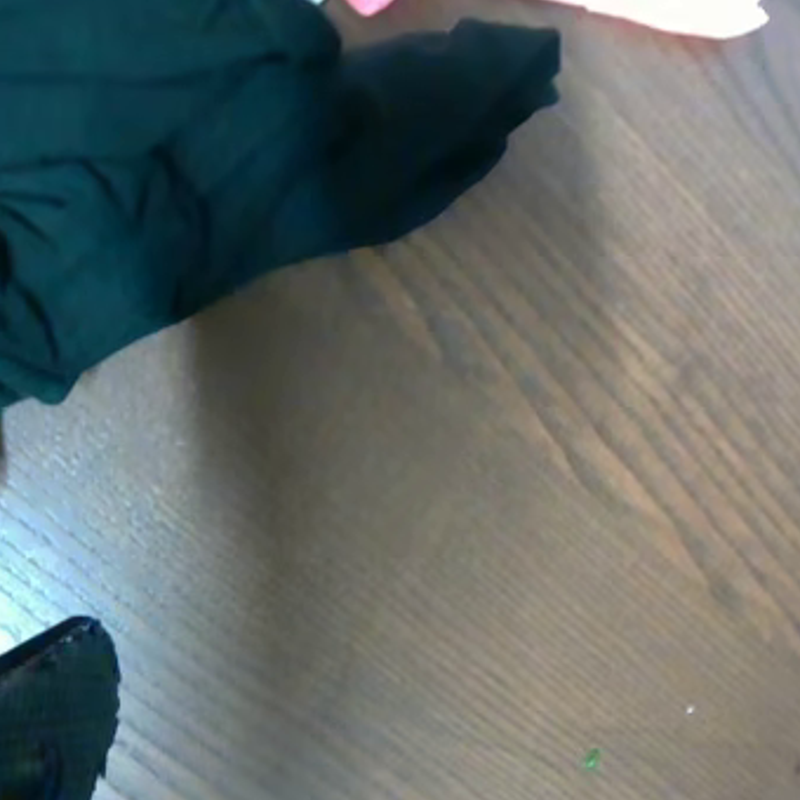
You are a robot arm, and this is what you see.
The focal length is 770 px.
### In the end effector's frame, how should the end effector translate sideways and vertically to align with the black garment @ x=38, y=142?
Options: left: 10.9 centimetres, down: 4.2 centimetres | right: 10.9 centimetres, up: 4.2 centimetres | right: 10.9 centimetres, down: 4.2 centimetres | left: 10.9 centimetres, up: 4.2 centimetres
left: 10.9 centimetres, up: 4.2 centimetres

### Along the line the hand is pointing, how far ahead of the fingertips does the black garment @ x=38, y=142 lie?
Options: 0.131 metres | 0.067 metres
0.131 metres

